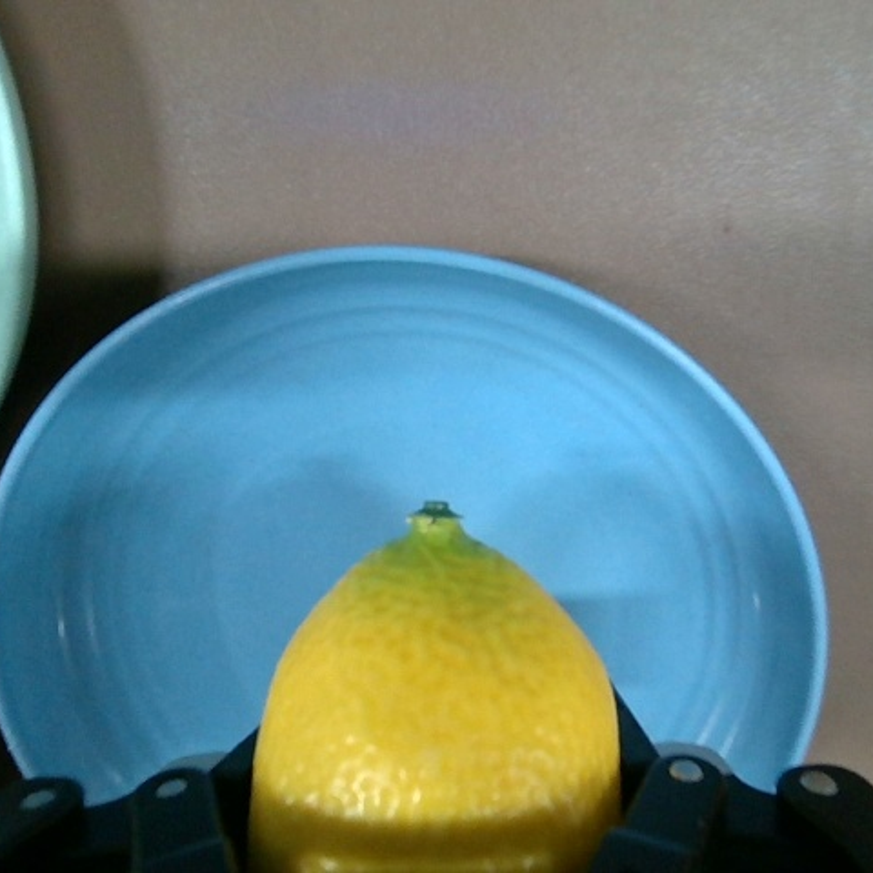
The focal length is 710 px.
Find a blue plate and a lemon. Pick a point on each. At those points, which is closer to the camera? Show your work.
Blue plate: pixel (255, 431), depth ≈ 16.8 cm
Lemon: pixel (437, 735), depth ≈ 9.8 cm
Comparison: 9.8 < 16.8
Closer to the camera: lemon
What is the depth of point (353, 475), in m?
0.172
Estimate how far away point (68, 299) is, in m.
0.167
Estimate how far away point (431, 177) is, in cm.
15.8
